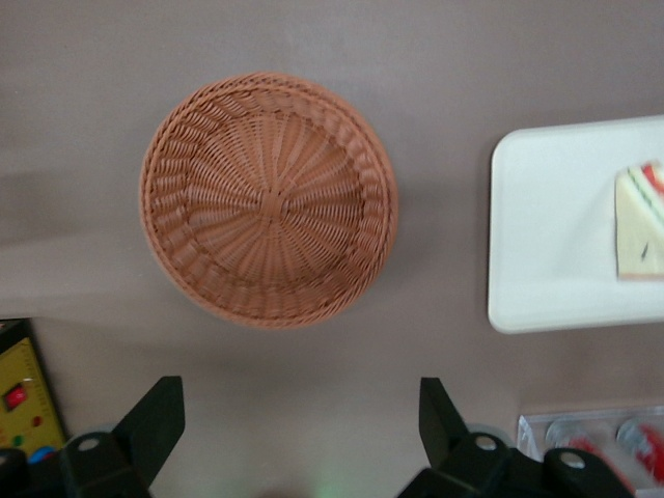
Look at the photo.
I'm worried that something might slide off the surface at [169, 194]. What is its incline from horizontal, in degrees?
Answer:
60
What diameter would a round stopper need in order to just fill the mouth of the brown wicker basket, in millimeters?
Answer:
273
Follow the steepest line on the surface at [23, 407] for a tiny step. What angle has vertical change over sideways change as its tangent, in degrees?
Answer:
89
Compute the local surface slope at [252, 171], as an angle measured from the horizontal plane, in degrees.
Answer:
2
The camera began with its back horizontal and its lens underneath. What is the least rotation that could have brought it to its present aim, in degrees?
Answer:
18
